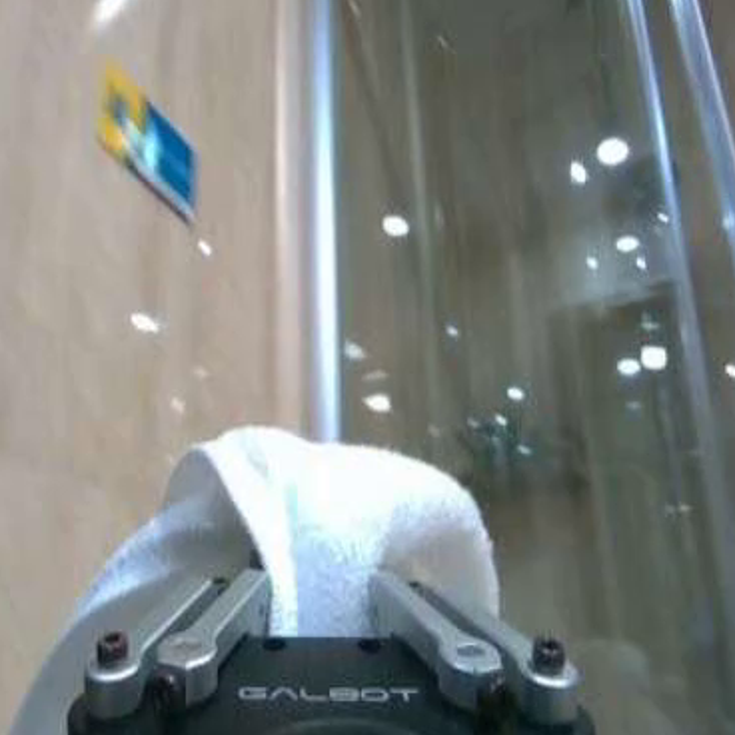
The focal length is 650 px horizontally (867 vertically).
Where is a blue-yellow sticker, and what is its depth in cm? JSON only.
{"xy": [134, 132], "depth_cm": 55.6}
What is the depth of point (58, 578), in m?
0.42
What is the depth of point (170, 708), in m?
0.11
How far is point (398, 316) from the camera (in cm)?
78.1
